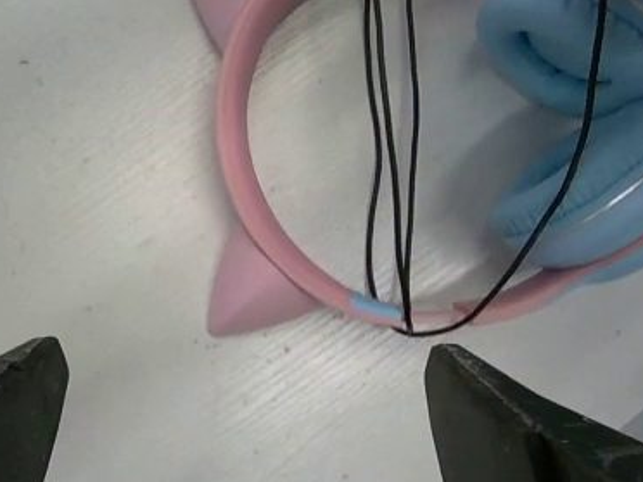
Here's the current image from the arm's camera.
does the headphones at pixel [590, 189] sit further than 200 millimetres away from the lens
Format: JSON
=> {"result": true}
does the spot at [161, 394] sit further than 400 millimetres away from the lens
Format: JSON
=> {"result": false}
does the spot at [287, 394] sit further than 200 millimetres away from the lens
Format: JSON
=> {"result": true}
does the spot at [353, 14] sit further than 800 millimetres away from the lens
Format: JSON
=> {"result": false}
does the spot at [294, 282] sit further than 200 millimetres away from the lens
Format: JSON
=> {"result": true}
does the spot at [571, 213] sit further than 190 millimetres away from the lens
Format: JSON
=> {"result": true}
